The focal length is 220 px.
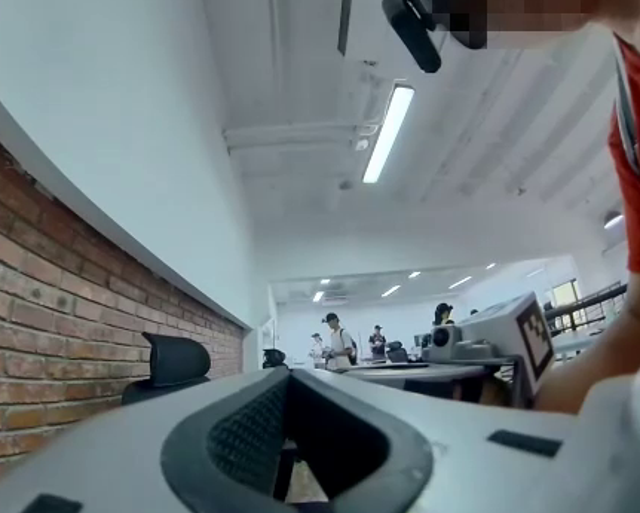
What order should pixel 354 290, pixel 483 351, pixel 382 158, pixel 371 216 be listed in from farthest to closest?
pixel 354 290
pixel 371 216
pixel 382 158
pixel 483 351

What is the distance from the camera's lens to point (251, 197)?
9.739 feet

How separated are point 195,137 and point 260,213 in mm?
2295

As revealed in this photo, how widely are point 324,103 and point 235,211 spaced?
145.5cm

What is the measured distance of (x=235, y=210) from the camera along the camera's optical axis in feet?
6.904

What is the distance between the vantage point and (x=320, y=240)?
349.7cm

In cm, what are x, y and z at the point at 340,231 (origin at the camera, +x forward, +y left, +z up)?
(359.8, -33.5, 40.4)

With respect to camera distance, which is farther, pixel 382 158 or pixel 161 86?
pixel 382 158

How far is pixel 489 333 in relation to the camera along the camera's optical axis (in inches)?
6.52

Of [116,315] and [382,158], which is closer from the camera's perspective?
[116,315]

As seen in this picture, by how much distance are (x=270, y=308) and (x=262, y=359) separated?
789 millimetres

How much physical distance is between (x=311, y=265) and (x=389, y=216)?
166.0cm

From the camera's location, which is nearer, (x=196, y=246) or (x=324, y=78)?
(x=196, y=246)

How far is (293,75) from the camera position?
175.0 centimetres

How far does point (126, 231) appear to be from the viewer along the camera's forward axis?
51.2 cm

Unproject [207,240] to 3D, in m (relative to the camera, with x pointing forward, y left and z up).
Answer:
(1.257, 0.686, 0.103)

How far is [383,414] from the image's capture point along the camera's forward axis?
0.193ft

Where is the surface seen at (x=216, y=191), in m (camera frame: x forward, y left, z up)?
(1.483, 0.745, 0.483)

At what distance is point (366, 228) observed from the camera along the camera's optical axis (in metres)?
3.688

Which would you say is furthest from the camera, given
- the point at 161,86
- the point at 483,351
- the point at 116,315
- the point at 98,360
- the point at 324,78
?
the point at 324,78

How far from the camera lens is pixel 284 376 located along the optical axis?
0.328 ft

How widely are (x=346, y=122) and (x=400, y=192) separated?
2.341m

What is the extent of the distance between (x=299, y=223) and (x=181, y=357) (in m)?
3.072
